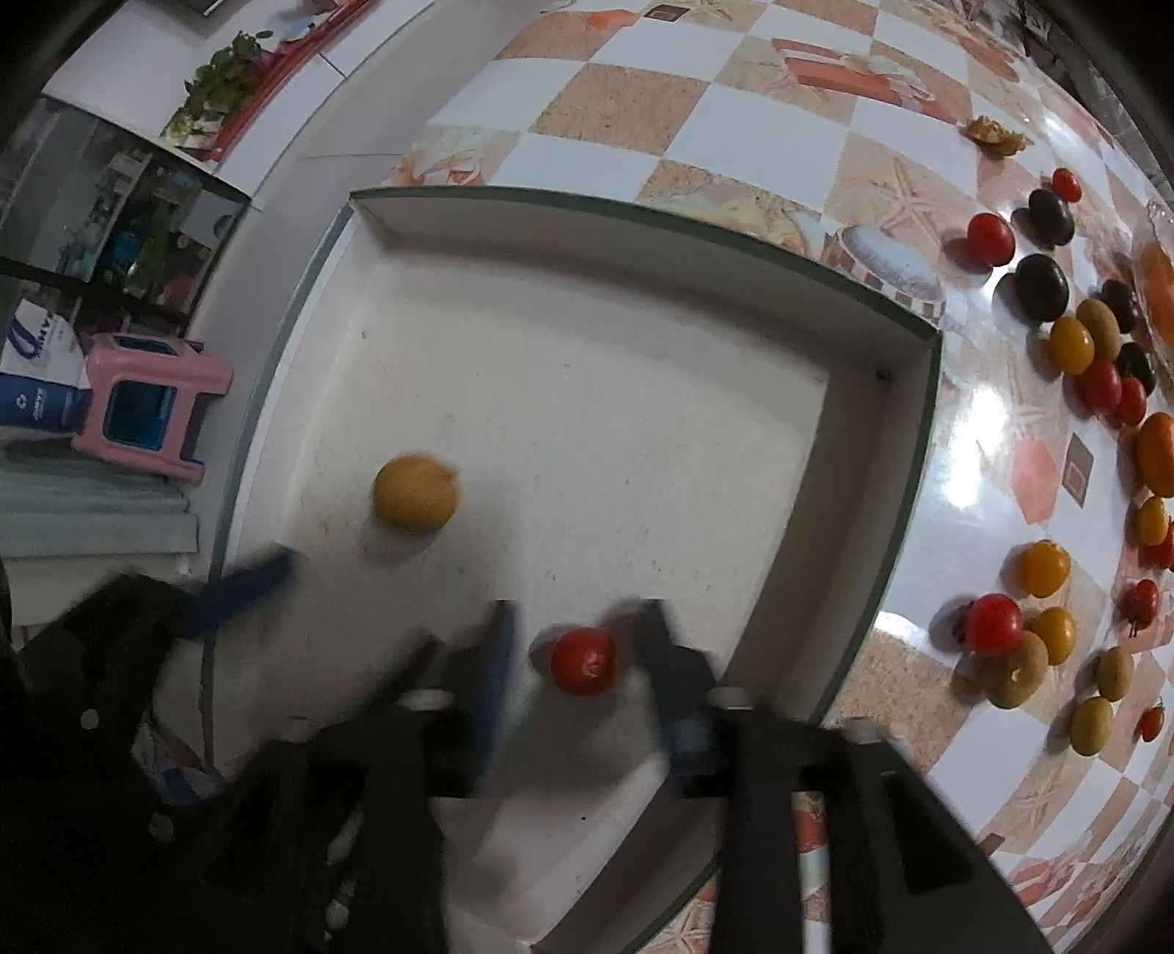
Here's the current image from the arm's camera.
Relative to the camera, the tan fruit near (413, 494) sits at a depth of 0.130 metres.
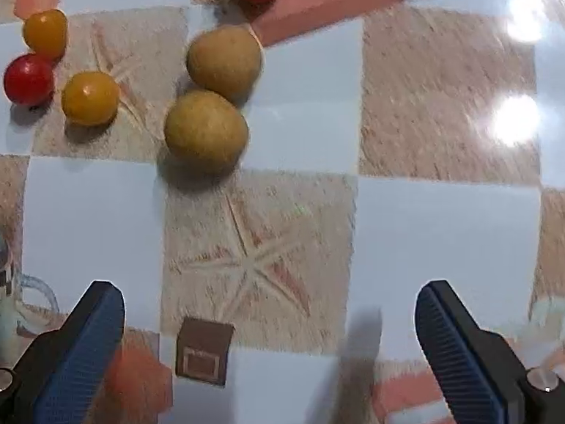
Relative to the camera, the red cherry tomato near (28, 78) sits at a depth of 0.158 metres.
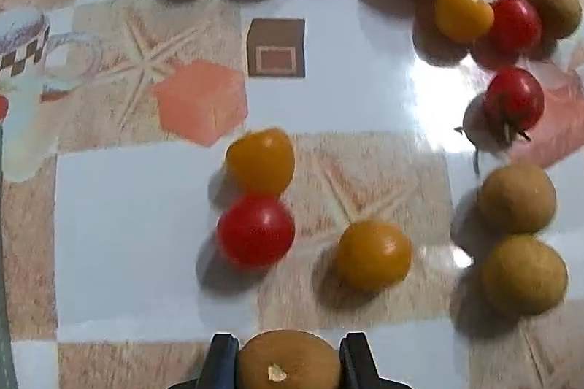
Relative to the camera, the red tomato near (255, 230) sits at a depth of 0.120 metres.
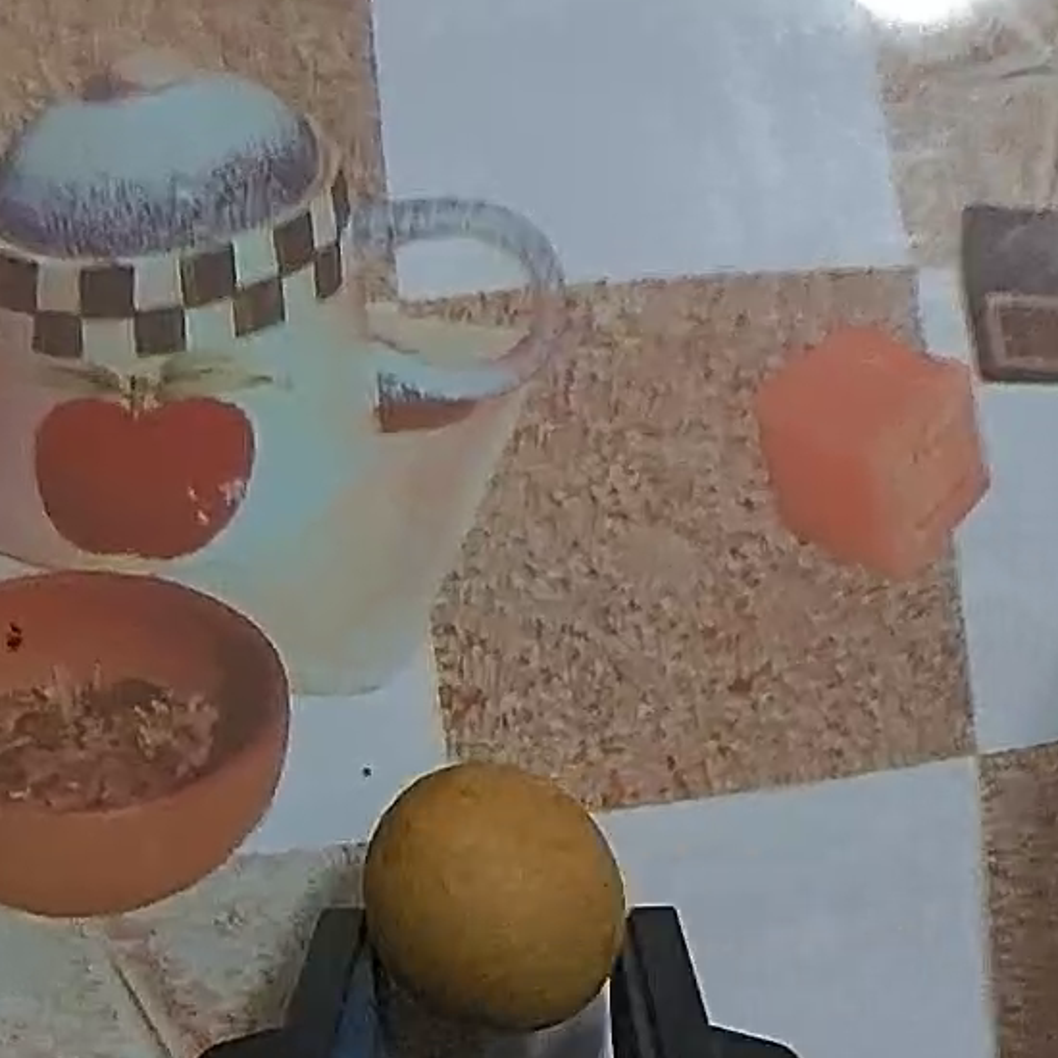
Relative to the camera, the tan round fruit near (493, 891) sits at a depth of 0.104 metres.
